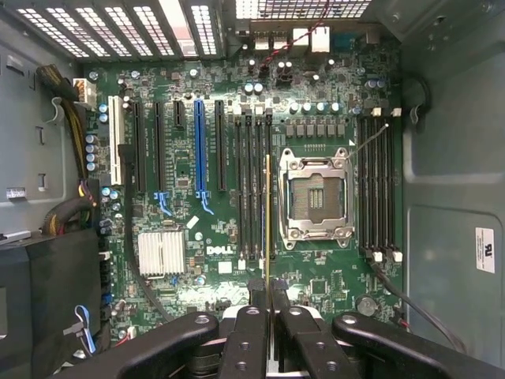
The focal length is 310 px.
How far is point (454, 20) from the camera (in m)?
0.229
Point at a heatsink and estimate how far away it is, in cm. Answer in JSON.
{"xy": [160, 248], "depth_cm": 31.2}
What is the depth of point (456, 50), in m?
0.242
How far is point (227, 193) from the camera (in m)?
0.318
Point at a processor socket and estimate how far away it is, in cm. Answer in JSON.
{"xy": [314, 193], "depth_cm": 31.8}
